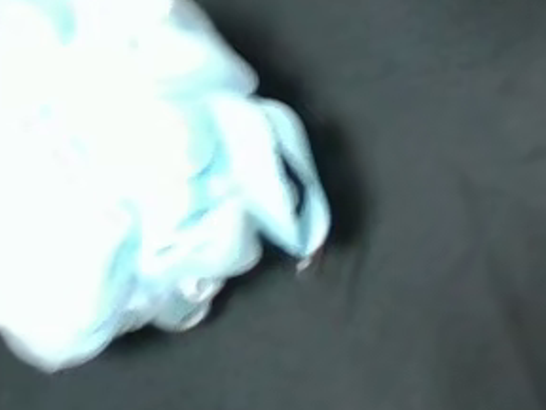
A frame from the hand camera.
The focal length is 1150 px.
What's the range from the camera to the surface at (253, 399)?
It's about 0.448 metres away.

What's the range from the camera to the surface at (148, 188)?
It's about 0.387 metres away.

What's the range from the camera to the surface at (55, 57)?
It's about 0.390 metres away.

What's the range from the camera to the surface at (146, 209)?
It's about 0.387 metres away.

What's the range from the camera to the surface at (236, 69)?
It's about 0.413 metres away.

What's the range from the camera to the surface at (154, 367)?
It's about 0.453 metres away.

